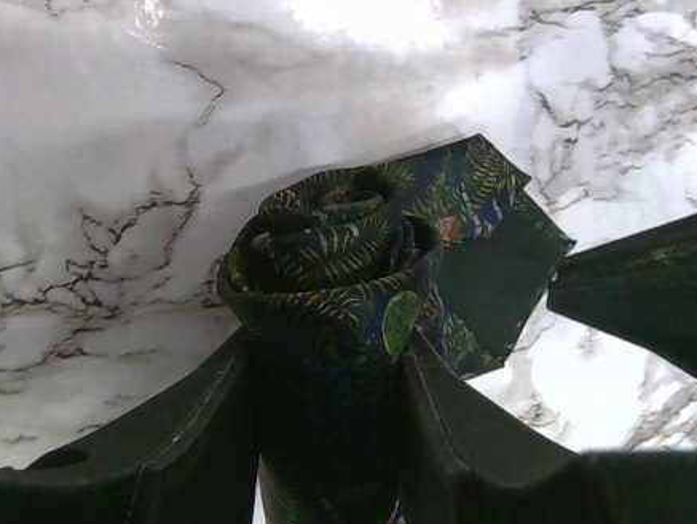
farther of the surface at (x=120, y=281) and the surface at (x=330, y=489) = the surface at (x=120, y=281)
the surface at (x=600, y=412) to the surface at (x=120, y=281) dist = 228 millimeters
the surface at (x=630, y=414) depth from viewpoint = 305 millimeters
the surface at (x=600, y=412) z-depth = 291 millimeters
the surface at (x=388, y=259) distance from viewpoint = 133 millimeters
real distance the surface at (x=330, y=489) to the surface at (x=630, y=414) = 231 millimeters
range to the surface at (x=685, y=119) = 271 millimeters
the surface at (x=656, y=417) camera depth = 319 millimeters
